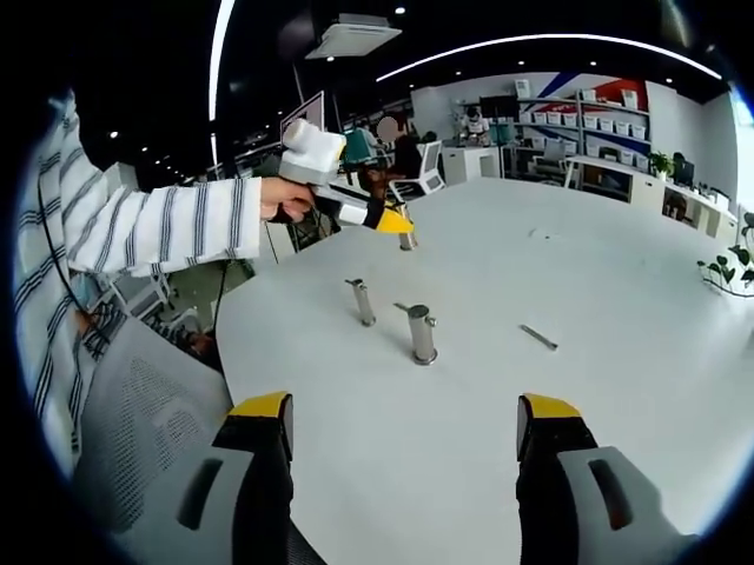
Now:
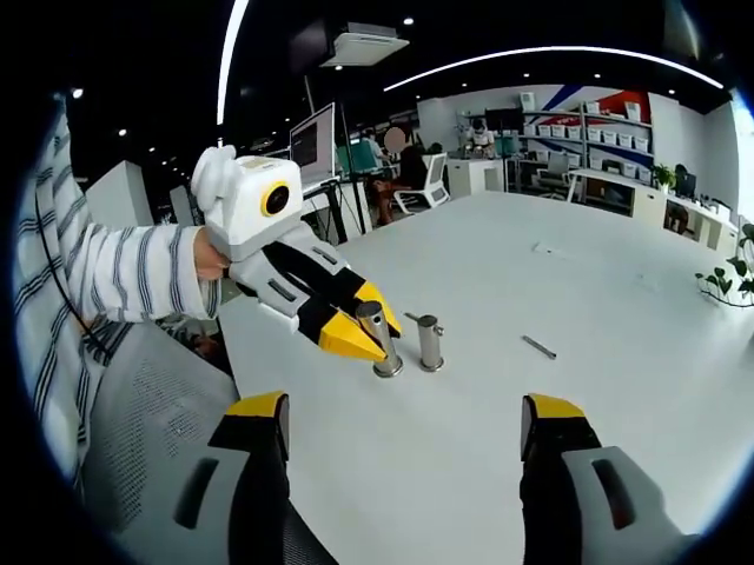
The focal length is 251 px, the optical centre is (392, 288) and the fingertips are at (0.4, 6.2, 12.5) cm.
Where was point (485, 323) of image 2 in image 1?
[481, 311]
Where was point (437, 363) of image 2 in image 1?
[431, 355]
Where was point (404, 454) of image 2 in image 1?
[398, 451]
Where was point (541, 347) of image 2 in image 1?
[540, 337]
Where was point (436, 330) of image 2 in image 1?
[428, 320]
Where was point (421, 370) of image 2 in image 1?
[413, 362]
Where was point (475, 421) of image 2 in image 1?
[470, 417]
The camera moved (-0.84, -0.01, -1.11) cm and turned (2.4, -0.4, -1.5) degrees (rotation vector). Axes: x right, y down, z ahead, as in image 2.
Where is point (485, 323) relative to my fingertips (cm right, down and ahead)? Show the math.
In image 1: (481, 311)
Lens distortion: small
Without the rotation = (481, 311) rotated by (-2.4, 0.4, 1.5) degrees = (483, 324)
Shift in x = 483 - 485 = -2 px, too small to triangulate
Estimated depth ≈ 31.2 cm
Right of the camera ≈ 12.3 cm
Down from the camera ≈ 4.6 cm
Offset = (right, down, depth) - fingertips = (12.3, 4.6, 31.2) - (0.4, 6.2, 12.5) = (11.9, -1.6, 18.7) cm
Between the fingers? no
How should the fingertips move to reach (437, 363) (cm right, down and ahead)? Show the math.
In image 1: (431, 355)
Lens distortion: small
Without the rotation = (431, 355) rotated by (-2.4, 0.4, 1.5) degrees = (431, 368)
Shift in x = 431 - 437 = -6 px, too small to triangulate
Estimated depth ≈ 25.9 cm
Right of the camera ≈ 4.8 cm
Down from the camera ≈ 8.1 cm
Offset = (right, down, depth) - fingertips = (4.8, 8.1, 25.9) - (0.4, 6.2, 12.5) = (4.4, 1.9, 13.4) cm
Between the fingers? no
